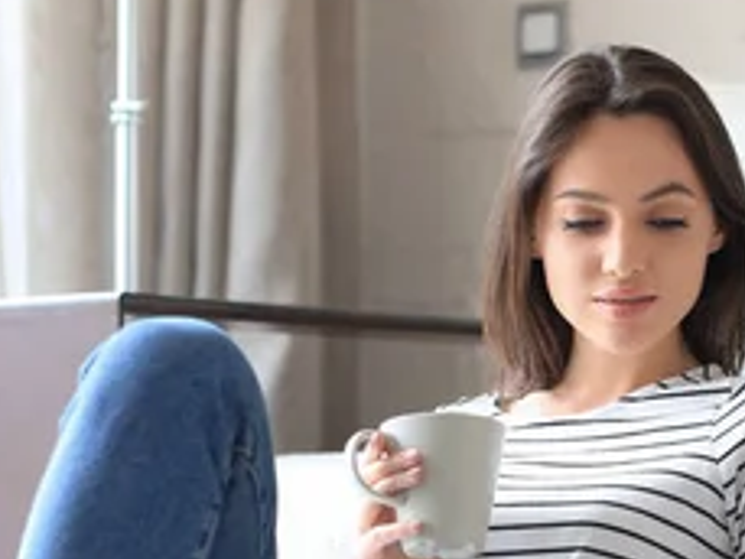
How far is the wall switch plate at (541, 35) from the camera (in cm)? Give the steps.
Edge pixels: (541, 0), (541, 67)
Physical size ≈ 9.7 cm
Size in the image = 67 - 0 = 67 px
Focal length ≈ 2430 px
Depth = focal length * physical size / size in the image = 2430 * 9.7 / 67 = 351.8 cm
